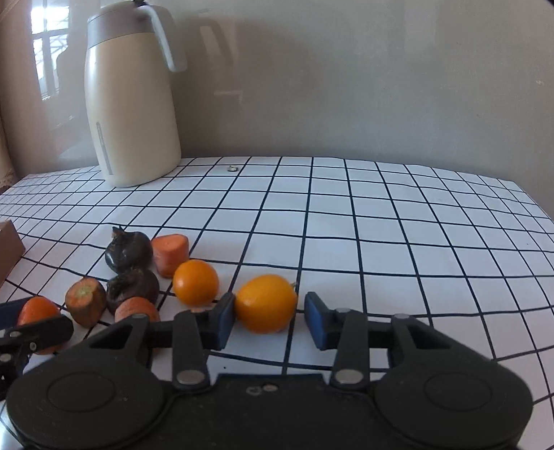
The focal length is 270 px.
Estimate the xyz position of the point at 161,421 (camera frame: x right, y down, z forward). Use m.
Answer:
(-0.023, 0.039, 0.039)

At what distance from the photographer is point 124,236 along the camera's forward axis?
0.199 metres

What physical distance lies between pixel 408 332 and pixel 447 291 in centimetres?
13.5

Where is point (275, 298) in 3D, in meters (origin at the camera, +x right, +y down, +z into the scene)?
(-0.001, 0.036, 0.129)

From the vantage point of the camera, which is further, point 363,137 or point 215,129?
point 215,129

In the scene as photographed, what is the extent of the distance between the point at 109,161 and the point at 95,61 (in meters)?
0.151

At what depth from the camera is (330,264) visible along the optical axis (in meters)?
0.209

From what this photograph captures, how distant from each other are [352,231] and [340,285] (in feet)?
0.231

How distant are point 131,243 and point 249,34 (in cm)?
33.6

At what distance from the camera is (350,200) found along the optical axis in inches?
11.44

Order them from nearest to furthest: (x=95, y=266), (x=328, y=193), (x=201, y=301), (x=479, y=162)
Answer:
(x=201, y=301) → (x=95, y=266) → (x=328, y=193) → (x=479, y=162)

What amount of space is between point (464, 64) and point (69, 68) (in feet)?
2.410

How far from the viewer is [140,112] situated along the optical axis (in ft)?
0.992

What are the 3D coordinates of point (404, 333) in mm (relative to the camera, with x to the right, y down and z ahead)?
(41, 34, 75)

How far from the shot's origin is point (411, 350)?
0.064 metres

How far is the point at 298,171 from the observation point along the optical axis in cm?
35.7

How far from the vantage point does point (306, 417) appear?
0.044 meters

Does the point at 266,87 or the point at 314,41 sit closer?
the point at 314,41

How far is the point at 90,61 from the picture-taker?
0.254 meters

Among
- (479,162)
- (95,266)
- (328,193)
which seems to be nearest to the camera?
(95,266)

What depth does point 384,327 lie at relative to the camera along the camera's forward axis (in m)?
0.085

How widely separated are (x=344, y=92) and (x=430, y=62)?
0.490 ft

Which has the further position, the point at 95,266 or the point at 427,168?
the point at 427,168
